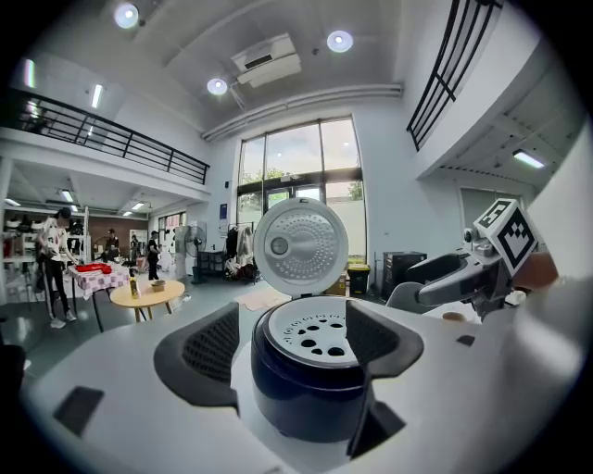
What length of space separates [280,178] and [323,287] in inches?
160.92

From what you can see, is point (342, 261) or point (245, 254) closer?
point (342, 261)

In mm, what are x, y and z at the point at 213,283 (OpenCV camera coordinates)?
(-2257, 1330, 3486)

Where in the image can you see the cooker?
[305, 370]

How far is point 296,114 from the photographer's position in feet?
11.835

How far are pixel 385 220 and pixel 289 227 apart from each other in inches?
128.30

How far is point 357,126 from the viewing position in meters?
3.126

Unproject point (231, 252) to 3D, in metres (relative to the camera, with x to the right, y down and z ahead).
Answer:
(-1.861, 0.480, 3.884)

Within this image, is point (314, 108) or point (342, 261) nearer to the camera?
point (342, 261)

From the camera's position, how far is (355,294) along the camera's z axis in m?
2.668

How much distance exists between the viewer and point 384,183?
2.905 metres

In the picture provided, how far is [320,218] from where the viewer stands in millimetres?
410

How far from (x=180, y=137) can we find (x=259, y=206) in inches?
151.69

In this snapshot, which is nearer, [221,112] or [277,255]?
[277,255]

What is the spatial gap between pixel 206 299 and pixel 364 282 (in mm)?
3264

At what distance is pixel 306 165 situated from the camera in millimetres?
3819

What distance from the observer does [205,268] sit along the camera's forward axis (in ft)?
14.203

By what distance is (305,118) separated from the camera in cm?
372.0
